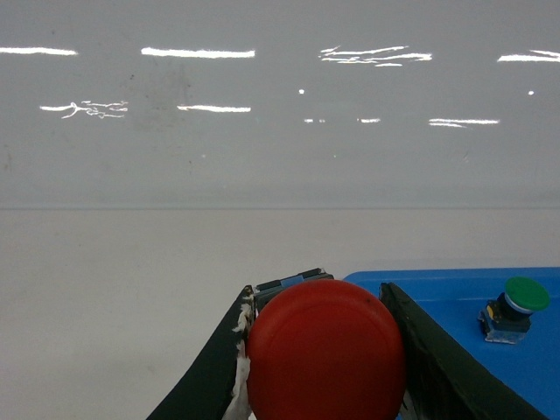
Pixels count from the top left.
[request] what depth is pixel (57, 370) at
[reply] The depth is 0.351 metres.
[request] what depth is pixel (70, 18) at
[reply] The depth is 0.445 metres.
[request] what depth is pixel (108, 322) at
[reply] The depth is 0.392 metres.
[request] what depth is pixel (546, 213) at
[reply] The depth is 0.558 metres.
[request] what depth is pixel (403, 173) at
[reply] The depth is 0.548 metres.
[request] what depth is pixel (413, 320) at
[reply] The depth is 0.081 metres.
